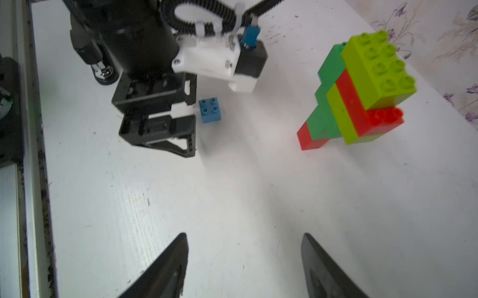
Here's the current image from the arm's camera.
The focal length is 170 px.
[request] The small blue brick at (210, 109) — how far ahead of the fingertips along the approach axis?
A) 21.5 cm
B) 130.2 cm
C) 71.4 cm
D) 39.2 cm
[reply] A)
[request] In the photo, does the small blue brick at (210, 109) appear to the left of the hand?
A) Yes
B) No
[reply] A)
